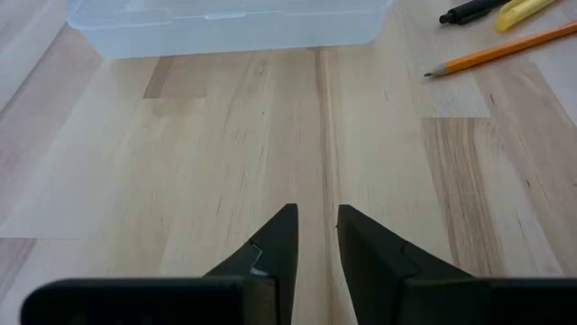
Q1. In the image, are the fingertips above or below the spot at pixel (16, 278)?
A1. above

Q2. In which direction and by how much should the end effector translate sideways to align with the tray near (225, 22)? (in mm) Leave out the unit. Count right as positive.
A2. -57

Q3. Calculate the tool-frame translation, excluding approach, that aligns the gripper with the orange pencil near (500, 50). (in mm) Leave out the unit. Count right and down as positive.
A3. (134, -62)

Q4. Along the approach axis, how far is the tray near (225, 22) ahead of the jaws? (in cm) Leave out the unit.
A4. 13.3

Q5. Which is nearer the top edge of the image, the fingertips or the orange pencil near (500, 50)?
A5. the orange pencil near (500, 50)

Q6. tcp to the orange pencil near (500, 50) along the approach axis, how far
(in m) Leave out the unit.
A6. 0.118

